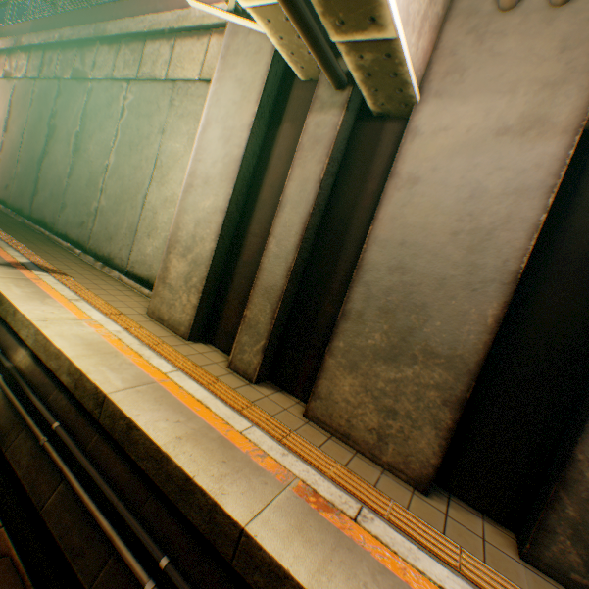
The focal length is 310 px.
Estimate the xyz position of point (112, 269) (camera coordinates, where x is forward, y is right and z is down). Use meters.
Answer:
(7.81, -4.59, -0.65)

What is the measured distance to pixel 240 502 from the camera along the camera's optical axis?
2.60 meters

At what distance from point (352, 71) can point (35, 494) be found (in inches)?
224

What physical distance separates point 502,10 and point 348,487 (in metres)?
5.17

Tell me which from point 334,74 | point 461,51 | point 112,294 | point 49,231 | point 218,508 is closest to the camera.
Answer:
point 218,508

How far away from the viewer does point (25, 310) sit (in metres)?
4.55

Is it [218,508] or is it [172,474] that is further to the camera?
[172,474]

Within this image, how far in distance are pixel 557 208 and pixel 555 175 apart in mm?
425

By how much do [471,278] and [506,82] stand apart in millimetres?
2066

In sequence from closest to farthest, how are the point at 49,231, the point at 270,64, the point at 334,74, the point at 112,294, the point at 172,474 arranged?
the point at 172,474, the point at 334,74, the point at 270,64, the point at 112,294, the point at 49,231

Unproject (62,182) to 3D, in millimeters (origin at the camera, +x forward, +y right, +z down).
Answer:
(9589, -7240, -3487)

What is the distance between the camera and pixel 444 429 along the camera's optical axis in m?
3.42

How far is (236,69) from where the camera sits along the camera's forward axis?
5089mm

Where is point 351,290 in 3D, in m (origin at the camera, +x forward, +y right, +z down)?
(3.99, 0.72, -0.05)

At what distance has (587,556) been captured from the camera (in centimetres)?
283

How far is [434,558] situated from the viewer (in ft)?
8.90

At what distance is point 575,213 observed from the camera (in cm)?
322

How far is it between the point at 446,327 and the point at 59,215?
11.2 m

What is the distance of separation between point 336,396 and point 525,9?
4.68 m

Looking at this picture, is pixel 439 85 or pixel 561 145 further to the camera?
pixel 439 85

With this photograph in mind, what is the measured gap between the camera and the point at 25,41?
36.2 feet

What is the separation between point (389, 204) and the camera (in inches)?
149

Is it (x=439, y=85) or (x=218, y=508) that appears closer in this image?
(x=218, y=508)
